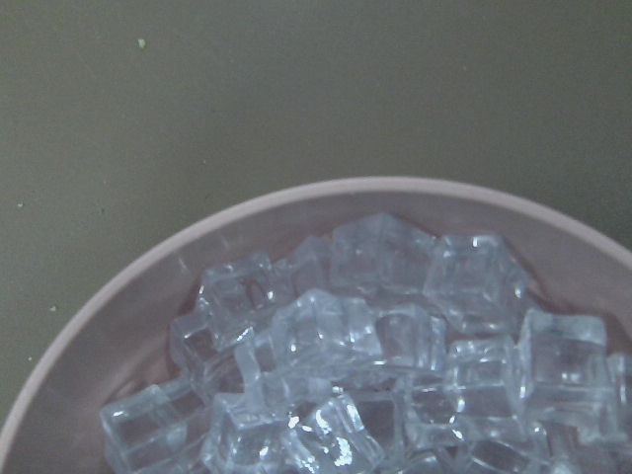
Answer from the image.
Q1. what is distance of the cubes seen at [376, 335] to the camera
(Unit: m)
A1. Close to 0.144 meters.

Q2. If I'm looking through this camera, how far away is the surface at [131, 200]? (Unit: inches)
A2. It's about 8.3 inches away.

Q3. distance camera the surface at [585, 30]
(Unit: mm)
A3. Its depth is about 210 millimeters.

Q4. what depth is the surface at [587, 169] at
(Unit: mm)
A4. Looks like 208 millimeters.

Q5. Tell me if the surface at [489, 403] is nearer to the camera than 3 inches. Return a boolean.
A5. False

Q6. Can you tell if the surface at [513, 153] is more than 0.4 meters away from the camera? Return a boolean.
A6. False

